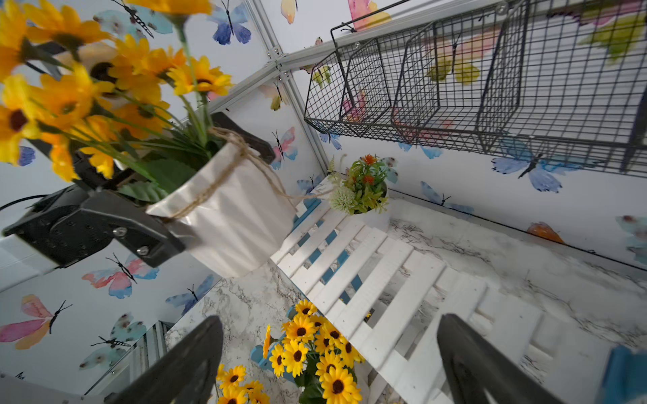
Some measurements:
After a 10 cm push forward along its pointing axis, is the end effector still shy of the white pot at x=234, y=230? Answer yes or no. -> no
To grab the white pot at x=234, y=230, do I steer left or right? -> left
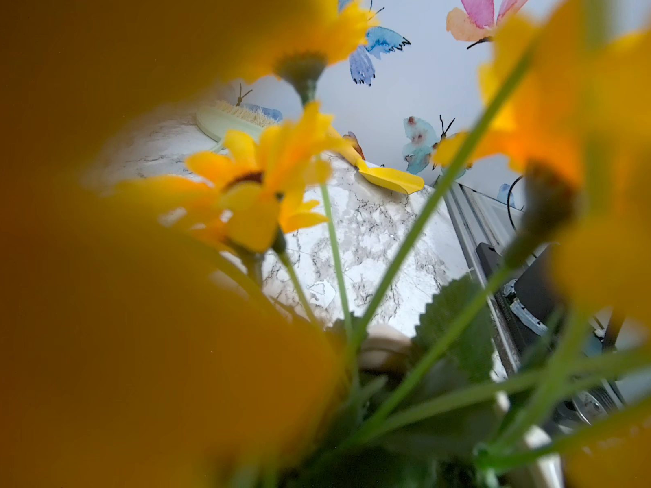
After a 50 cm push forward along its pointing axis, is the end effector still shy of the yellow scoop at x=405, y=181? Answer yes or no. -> no
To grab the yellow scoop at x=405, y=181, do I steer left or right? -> right
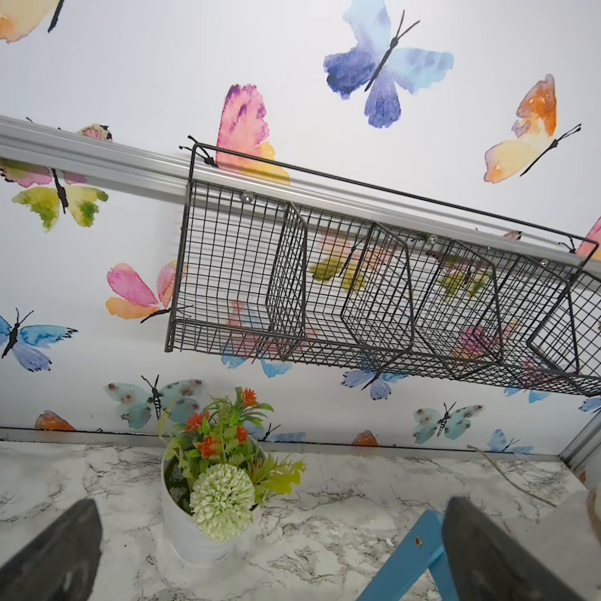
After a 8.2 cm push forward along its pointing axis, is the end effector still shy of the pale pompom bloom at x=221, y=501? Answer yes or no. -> yes
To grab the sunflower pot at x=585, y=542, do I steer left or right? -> right
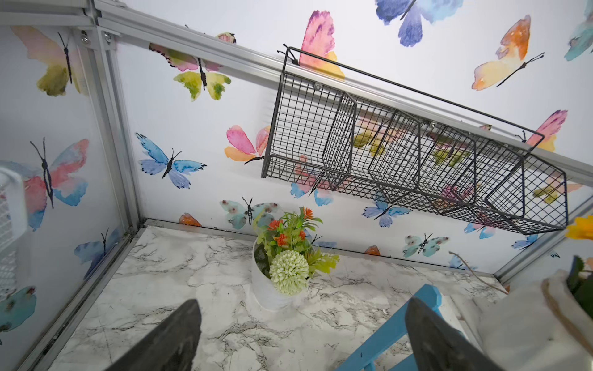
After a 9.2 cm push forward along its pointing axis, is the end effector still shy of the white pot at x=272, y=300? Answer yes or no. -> yes
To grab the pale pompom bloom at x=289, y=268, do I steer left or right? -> left
